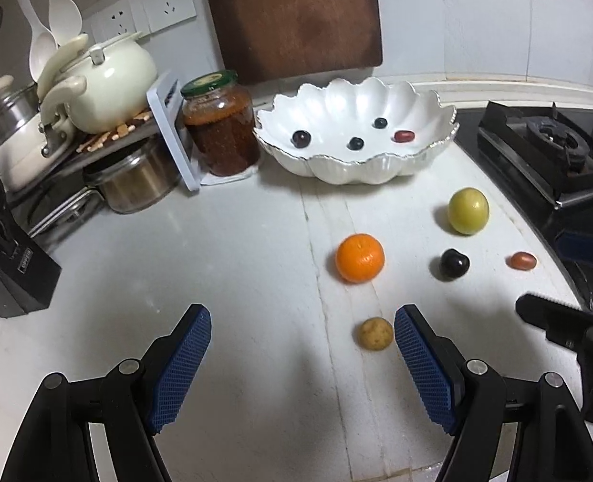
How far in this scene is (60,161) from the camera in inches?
12.70

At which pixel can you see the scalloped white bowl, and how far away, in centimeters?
(353, 166), 29.1 centimeters

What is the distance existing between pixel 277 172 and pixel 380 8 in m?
0.350

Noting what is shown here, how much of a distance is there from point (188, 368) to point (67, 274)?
413 millimetres

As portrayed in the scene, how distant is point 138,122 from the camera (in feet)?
1.086

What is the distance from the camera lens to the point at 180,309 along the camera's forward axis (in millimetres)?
279

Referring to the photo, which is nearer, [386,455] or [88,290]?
[386,455]

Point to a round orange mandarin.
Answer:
[360, 258]

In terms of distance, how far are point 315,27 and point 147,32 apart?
0.283m

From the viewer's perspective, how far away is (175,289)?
0.299 metres

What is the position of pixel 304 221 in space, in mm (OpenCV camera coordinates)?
(9, -22, 333)

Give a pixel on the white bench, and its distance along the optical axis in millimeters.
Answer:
(210, 268), 310 millimeters

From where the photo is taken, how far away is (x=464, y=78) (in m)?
0.472

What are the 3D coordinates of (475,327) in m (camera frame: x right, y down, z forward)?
(0.152, 0.075, 0.209)

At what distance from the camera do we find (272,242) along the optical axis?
32.0 centimetres

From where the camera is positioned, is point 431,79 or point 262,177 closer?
point 262,177

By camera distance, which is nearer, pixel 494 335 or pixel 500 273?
pixel 494 335

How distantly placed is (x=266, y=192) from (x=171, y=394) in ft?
1.075

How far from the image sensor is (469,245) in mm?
266

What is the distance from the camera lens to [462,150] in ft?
1.242
